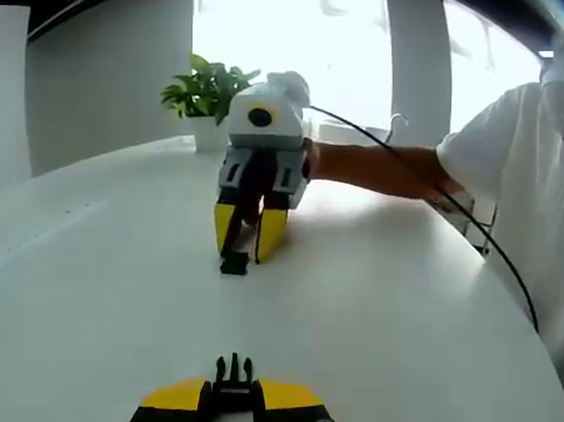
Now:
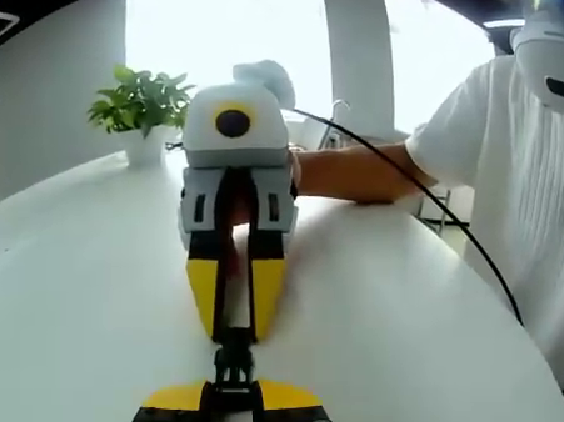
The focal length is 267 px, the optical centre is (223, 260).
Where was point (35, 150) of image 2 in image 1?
[95, 125]
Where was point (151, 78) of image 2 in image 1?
[226, 70]
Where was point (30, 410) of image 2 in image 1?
[130, 328]
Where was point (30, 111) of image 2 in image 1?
[93, 87]
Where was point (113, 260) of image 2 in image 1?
[201, 223]
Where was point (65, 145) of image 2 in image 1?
[126, 124]
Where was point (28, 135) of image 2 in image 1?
[88, 110]
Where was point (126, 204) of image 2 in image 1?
[203, 181]
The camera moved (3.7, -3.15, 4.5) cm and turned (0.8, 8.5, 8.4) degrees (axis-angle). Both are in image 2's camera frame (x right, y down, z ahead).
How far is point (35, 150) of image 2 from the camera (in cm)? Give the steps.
In image 1: (95, 125)
Lens distortion: too large to triangulate
Estimated depth ≈ 179.3 cm
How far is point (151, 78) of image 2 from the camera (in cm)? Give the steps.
In image 1: (226, 70)
Lens distortion: too large to triangulate
Estimated depth ≈ 68.6 cm
